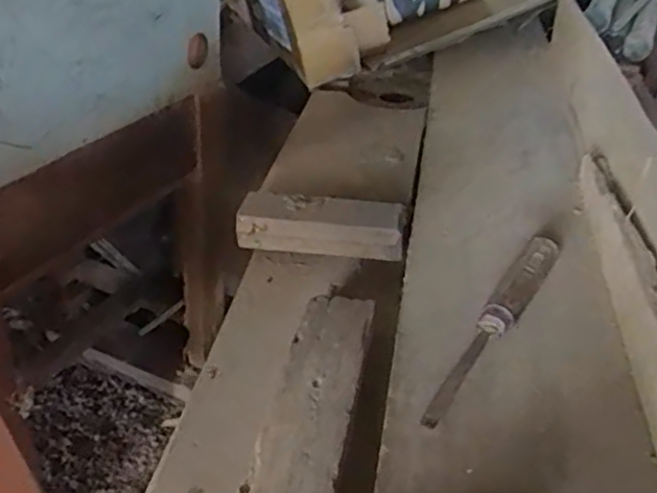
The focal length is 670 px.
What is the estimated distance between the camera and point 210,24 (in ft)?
3.472

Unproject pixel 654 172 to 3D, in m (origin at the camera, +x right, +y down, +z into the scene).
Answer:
(0.273, -0.062, 0.557)

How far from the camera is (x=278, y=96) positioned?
1661 millimetres

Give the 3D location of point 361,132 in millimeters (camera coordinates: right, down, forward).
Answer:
(45, -155, 905)

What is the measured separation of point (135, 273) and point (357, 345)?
0.957 metres

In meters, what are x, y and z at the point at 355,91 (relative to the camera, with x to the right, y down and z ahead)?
(0.043, -0.247, 1.063)

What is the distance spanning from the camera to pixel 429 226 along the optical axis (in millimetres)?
616

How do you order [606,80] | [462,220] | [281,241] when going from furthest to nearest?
[606,80]
[281,241]
[462,220]

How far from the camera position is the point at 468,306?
1.638 ft

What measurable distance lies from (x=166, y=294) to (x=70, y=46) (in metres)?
0.707

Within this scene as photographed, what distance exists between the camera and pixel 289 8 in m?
0.961

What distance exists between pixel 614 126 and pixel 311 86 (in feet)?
1.529

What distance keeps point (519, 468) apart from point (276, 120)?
1362 millimetres

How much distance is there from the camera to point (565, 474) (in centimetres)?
38.4

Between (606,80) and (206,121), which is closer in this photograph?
(606,80)

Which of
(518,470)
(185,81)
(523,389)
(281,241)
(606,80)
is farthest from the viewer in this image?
(185,81)

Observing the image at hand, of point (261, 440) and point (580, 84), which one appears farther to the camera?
point (580, 84)

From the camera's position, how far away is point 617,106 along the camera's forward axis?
0.735 m

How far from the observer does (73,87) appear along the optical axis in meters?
0.794

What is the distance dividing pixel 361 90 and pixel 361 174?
0.958 feet

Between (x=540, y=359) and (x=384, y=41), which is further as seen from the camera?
(x=384, y=41)

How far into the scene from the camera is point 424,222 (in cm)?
62.0

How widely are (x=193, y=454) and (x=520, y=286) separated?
27.4 cm
